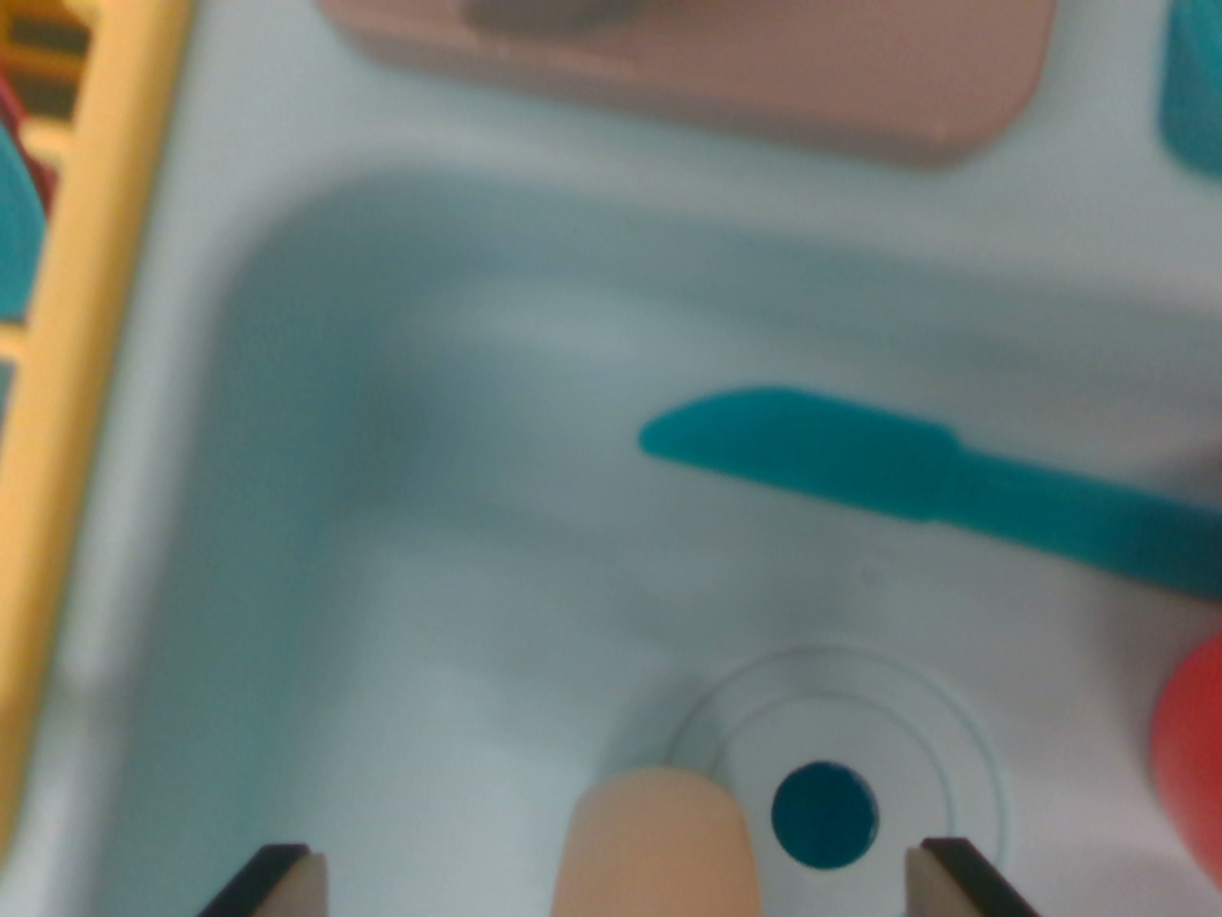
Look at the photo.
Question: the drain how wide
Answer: approx. 1.8 cm

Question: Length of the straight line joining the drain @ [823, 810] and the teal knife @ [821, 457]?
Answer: approx. 6.1 cm

